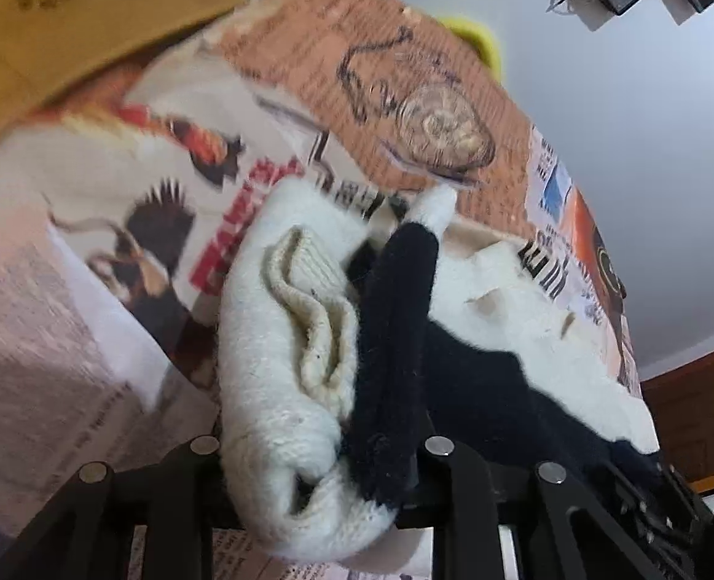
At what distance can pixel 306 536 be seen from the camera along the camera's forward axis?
0.062 m

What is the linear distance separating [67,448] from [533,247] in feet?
1.234

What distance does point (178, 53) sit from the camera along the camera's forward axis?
0.832 feet

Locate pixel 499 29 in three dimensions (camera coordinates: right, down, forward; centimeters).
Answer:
(50.4, -86.5, 98.4)

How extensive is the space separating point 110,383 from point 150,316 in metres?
0.032

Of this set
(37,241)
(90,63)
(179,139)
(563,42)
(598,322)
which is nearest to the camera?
(37,241)

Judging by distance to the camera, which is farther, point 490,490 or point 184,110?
point 184,110

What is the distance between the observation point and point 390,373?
0.317ft

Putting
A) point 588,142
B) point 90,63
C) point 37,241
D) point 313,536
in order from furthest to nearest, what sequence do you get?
point 588,142, point 90,63, point 37,241, point 313,536

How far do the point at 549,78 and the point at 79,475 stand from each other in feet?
4.801

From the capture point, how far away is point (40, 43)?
19.6 cm

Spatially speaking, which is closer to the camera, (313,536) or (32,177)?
(313,536)

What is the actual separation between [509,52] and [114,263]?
1363mm

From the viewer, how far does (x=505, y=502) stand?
6.7 cm

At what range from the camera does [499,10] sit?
93.4 cm

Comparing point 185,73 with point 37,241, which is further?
point 185,73

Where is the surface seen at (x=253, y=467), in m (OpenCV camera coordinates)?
(-0.020, 0.037, 0.069)

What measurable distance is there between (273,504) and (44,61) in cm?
37.6

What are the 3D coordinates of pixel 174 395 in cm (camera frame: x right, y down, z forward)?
(-7.1, 4.2, 13.3)

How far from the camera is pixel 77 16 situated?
228 mm

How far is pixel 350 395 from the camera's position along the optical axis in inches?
3.63

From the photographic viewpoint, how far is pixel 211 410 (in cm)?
14.3

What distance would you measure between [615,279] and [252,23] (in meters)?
0.725
